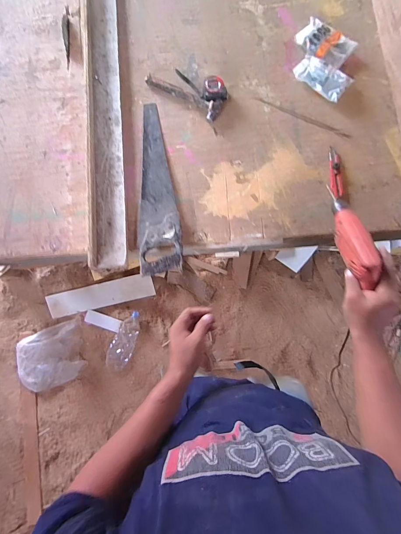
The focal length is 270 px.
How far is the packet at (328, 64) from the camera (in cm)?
84.3
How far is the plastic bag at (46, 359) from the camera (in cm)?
140.5
